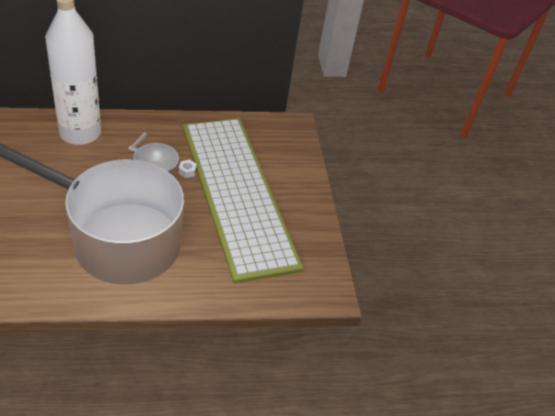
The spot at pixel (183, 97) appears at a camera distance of 189 centimetres.
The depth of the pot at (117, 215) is 126 centimetres.
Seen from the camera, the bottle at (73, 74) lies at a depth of 127 centimetres.
